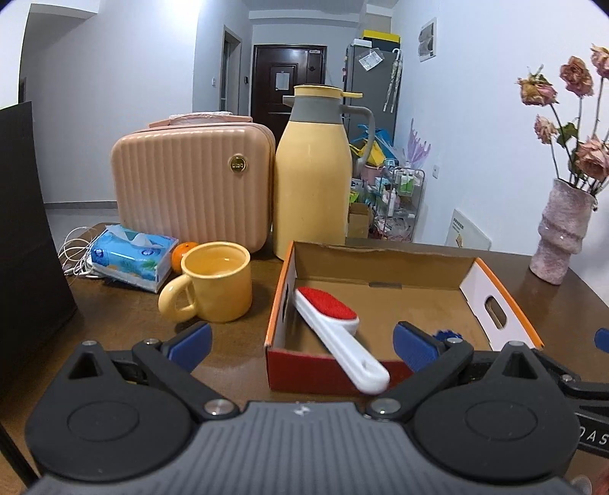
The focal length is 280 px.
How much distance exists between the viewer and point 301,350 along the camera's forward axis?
13.27 inches

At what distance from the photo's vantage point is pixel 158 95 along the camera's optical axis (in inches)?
85.41

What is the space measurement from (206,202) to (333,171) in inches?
8.72

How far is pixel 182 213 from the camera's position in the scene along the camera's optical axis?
472 mm

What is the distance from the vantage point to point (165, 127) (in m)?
0.442

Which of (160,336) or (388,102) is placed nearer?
(160,336)

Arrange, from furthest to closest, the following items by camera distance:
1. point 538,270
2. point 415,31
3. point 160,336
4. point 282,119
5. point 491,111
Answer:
point 282,119 > point 415,31 > point 491,111 > point 538,270 > point 160,336

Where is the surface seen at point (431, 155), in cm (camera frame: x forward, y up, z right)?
(179.9, 70.4, 91.7)

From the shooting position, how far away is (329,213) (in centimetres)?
48.4

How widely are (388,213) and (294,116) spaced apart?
5.902 feet

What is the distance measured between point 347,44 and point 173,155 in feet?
15.021

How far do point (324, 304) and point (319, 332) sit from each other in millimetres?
54

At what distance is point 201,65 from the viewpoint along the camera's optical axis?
2.217m

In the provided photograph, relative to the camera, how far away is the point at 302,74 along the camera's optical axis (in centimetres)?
392.0

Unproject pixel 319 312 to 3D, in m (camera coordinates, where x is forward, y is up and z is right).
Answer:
(0.304, -0.064, 0.018)

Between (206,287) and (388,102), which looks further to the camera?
(388,102)

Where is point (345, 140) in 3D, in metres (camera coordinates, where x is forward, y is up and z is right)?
(0.456, 0.194, 0.073)

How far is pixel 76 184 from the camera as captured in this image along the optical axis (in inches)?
101.68

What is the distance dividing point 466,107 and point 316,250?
1466mm

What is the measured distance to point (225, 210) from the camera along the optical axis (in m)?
0.469

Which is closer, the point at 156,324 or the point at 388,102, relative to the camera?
the point at 156,324

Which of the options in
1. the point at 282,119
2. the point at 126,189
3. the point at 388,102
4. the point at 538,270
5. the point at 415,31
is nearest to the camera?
the point at 126,189

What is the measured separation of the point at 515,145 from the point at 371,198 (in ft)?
5.408
